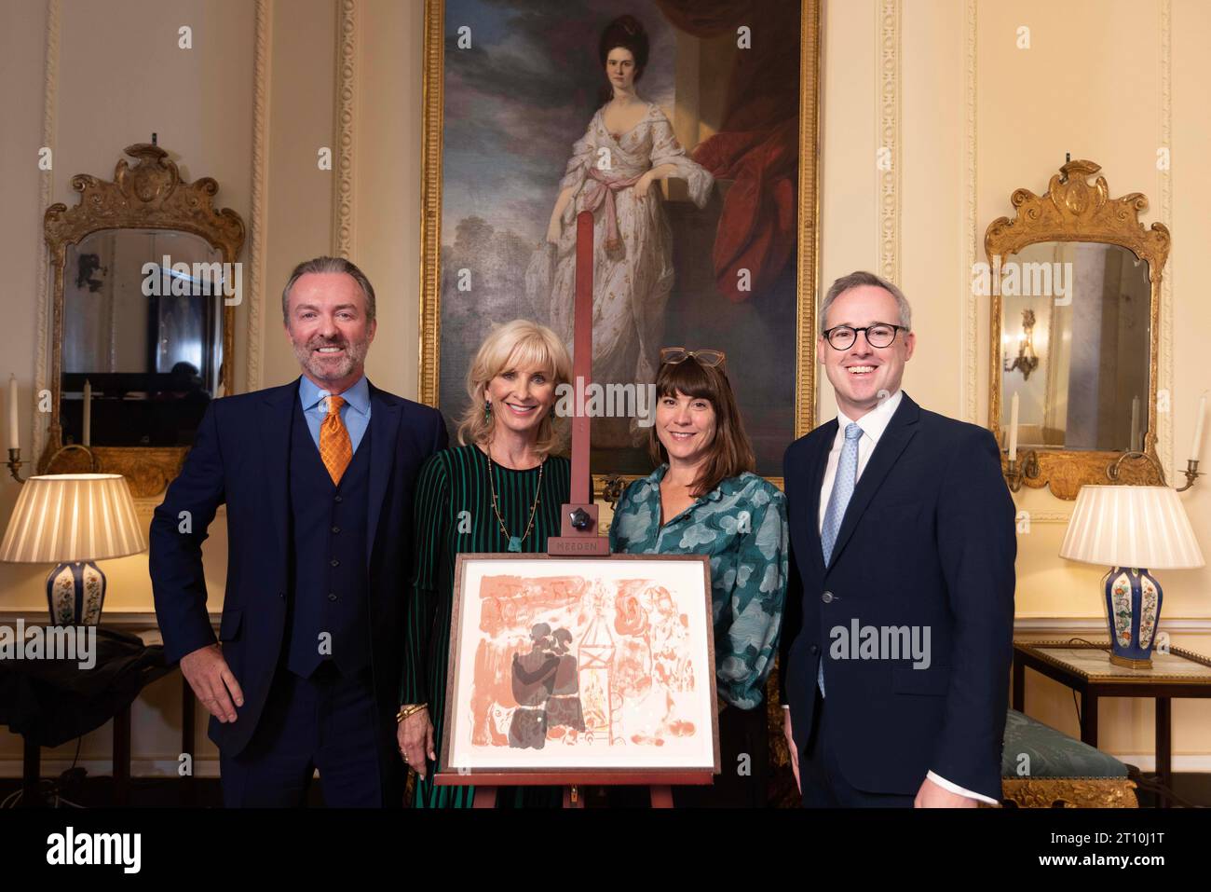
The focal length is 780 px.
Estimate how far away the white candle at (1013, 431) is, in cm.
395.5
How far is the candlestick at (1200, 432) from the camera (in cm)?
415.6
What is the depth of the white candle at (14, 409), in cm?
367.6
